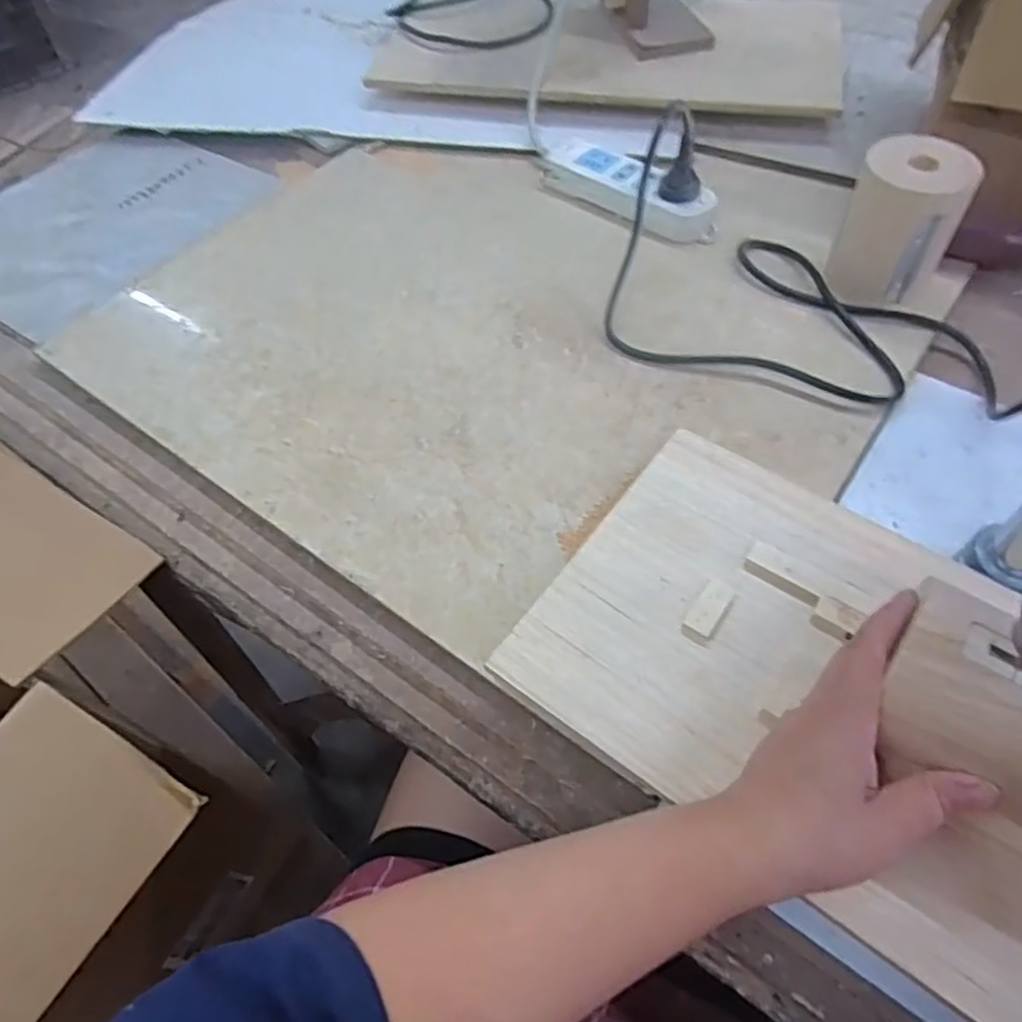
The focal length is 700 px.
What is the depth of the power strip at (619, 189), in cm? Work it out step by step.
Endpoints: (545, 157), (713, 225)
True size: about 17.0 cm
Size in the image = sqrt((713 - 545)^2 + (225 - 157)^2) = 181 px
Distance from the camera = focal length * true size / size in the image = 700 * 17.0 / 181 = 65.7 cm
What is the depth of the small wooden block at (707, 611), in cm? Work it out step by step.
Endpoints: (725, 583), (691, 638)
True size: about 3.6 cm
Size in the image = sqrt((725 - 691)^2 + (638 - 583)^2) = 65 px
Distance from the camera = focal length * true size / size in the image = 700 * 3.6 / 65 = 38.8 cm
